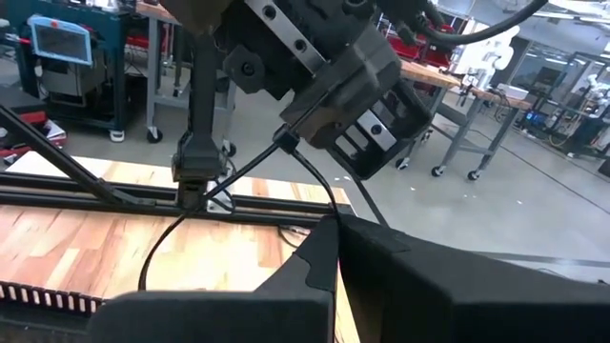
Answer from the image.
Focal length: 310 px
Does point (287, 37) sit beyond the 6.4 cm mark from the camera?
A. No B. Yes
B

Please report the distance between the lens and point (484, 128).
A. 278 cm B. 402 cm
B

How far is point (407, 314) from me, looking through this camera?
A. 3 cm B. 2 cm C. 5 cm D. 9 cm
C

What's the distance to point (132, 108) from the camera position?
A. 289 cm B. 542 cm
A

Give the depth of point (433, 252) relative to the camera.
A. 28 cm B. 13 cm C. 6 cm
C

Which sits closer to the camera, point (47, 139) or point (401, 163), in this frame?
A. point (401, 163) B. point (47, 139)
B

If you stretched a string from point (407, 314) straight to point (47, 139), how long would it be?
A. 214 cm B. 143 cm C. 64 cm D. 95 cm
C

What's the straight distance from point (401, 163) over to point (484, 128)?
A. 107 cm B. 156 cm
B

